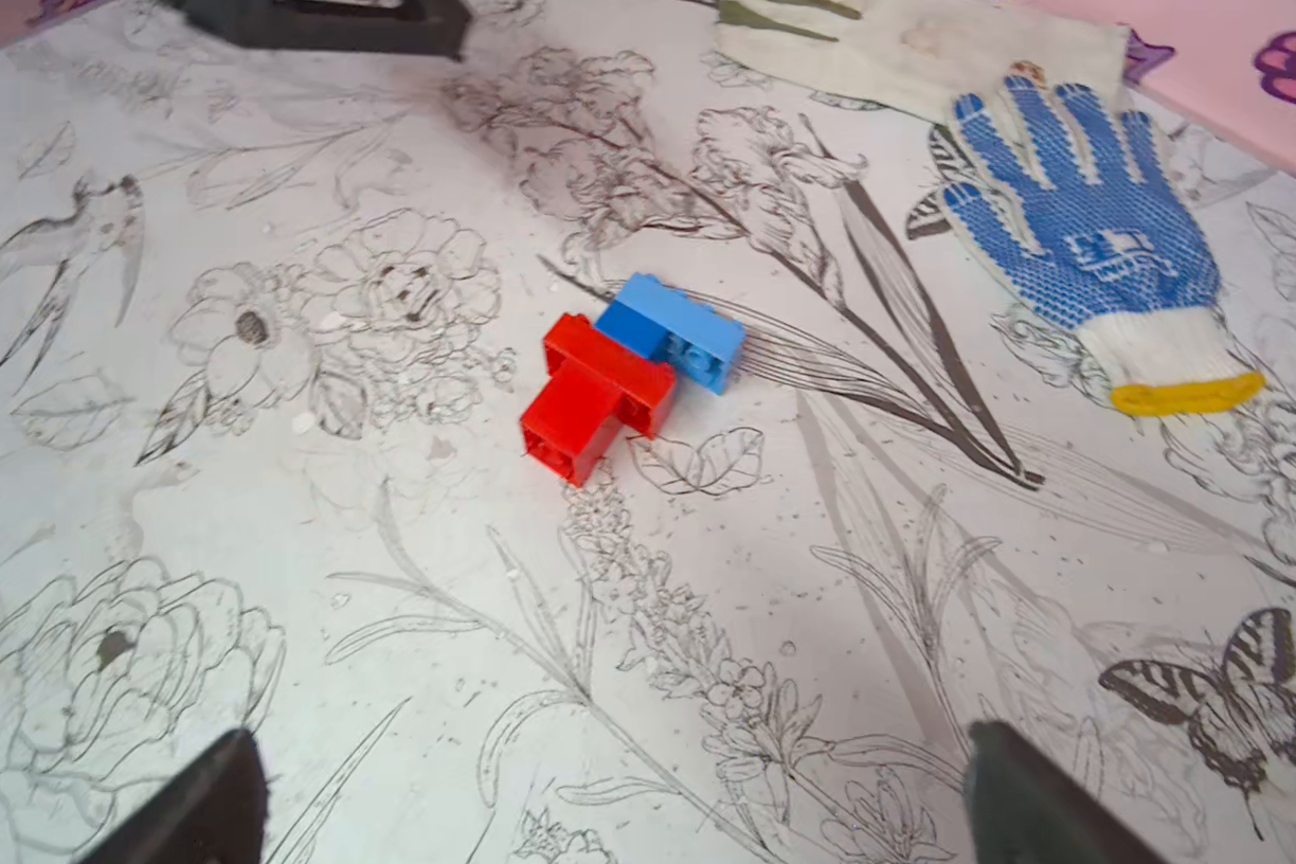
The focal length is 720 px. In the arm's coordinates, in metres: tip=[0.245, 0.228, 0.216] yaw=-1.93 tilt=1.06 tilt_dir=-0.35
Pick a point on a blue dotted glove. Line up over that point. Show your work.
Blue dotted glove: at (1079, 227)
Spot straight below the gripper: (628, 844)
Gap right in the picture ≈ 0.257 m
Gap up in the picture ≈ 0.279 m
Picture right, in the arm's axes = (cos(yaw), sin(yaw)) = (cos(-1.93), sin(-1.93)) = (-0.352, -0.936)
Picture up, in the arm's axes = (-sin(yaw), cos(yaw)) = (0.936, -0.352)
Move = gap right × picture right + gap up × picture up = 0.257 × (-0.352, -0.936) + 0.279 × (0.936, -0.352) = (0.171, -0.339) m
New position = tip + move = (0.245, 0.228) + (0.171, -0.339) = (0.416, -0.111) m
Length of the move = √(0.171² + (-0.339)²) = 0.380 m
Lined up before moving (within 0.02 m)? 0.380 ≥ 0.02, so no
